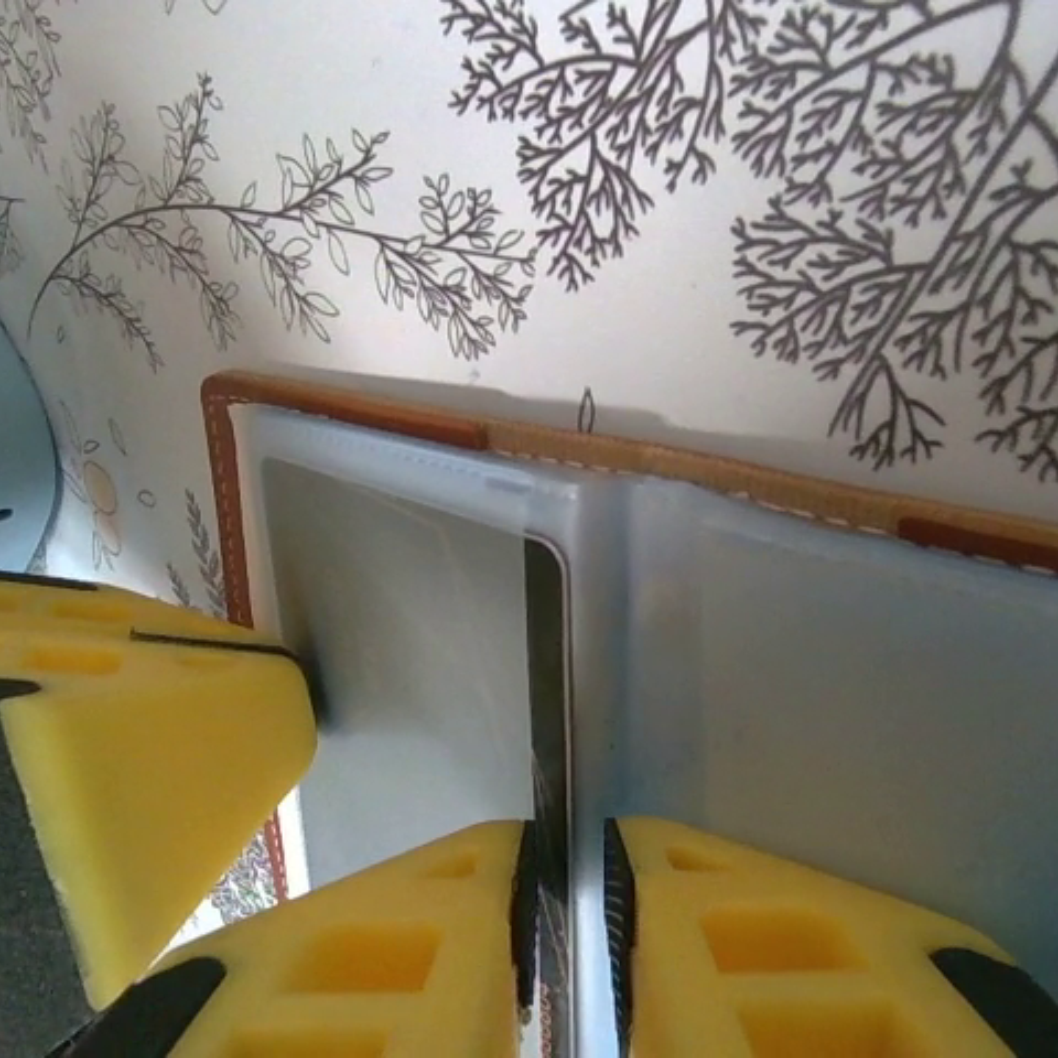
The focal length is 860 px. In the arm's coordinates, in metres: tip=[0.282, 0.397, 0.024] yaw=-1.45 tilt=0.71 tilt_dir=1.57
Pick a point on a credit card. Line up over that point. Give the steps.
Credit card: pixel (549, 664)
Going straight down, the gripper lands at: (588, 842)
Offset right in the image ≈ -0.006 m
Offset up in the image ≈ 0.021 m
Image right, in the arm's axes = (cos(yaw), sin(yaw)) = (cos(-1.45), sin(-1.45)) = (0.121, -0.993)
Image up, in the arm's axes = (-sin(yaw), cos(yaw)) = (0.993, 0.121)
Move = offset right · image right + offset up · image up = -0.006 · (0.121, -0.993) + 0.021 · (0.993, 0.121) = (0.020, 0.008) m
New position = tip + move = (0.282, 0.397) + (0.020, 0.008) = (0.302, 0.405) m
Length of the move = √(0.020² + 0.008²) = 0.022 m
Lined up before the move (within 0.02 m)? 0.022 ≥ 0.02, so no
